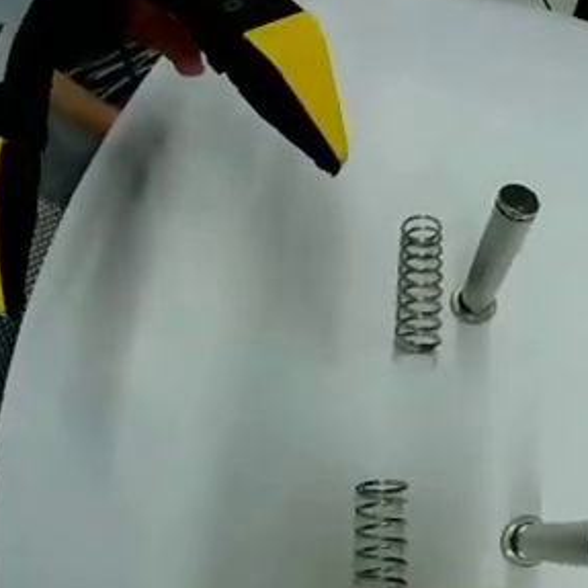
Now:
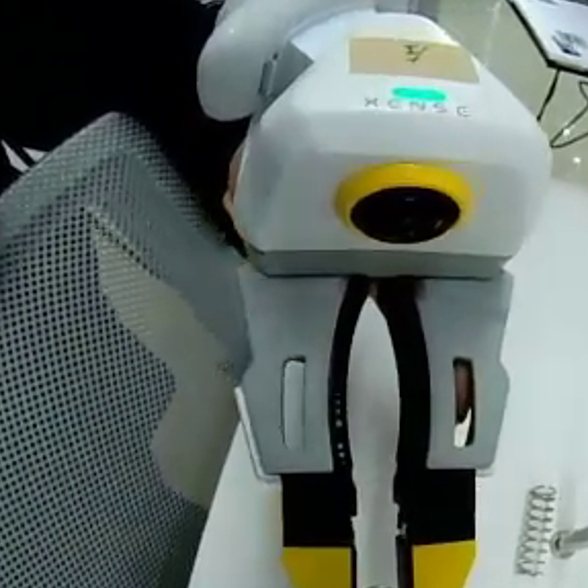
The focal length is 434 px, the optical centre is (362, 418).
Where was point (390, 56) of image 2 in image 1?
out of view
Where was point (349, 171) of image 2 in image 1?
out of view
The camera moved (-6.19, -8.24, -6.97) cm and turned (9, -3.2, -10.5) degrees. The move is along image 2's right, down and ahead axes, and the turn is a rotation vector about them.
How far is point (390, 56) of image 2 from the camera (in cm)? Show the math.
Match in image 1: out of view, so can't triangulate
Estimated depth ≈ 6.0 cm
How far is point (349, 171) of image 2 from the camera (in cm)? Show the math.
Match in image 1: out of view, so can't triangulate
Estimated depth ≈ 6.6 cm
